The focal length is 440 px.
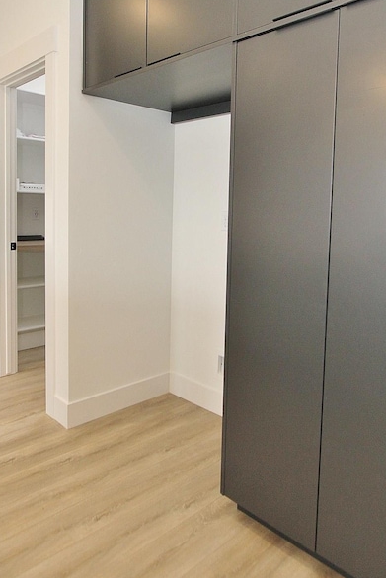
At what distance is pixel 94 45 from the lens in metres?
2.24

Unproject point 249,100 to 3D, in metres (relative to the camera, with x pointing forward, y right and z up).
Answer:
(1.61, 0.21, 0.72)

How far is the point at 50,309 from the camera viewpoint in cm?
263

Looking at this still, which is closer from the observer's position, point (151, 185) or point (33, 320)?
point (151, 185)

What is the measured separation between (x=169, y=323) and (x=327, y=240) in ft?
5.82

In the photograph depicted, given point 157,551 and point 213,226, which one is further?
point 213,226

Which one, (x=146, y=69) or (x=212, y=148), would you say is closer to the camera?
(x=146, y=69)

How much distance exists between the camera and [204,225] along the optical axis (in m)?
2.79

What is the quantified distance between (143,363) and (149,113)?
5.31ft

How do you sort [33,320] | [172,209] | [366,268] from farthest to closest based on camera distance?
[33,320] > [172,209] > [366,268]

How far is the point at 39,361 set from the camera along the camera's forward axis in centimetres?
374

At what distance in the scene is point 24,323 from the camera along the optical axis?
4.01 meters

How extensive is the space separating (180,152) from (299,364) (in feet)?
5.82

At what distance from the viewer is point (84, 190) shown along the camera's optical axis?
2.44 metres

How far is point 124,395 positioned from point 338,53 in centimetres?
225

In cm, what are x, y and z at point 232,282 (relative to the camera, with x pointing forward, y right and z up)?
(177, 15, 3)

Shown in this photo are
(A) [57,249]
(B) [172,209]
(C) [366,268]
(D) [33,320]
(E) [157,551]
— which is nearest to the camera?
(C) [366,268]

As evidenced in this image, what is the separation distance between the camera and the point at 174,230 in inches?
117

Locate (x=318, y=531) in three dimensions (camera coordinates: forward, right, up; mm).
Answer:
(1659, 418, -806)

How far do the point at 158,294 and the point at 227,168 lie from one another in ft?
3.12

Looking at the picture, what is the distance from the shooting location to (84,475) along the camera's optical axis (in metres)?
2.17

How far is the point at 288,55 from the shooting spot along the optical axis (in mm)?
1481

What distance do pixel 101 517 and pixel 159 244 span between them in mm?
1592
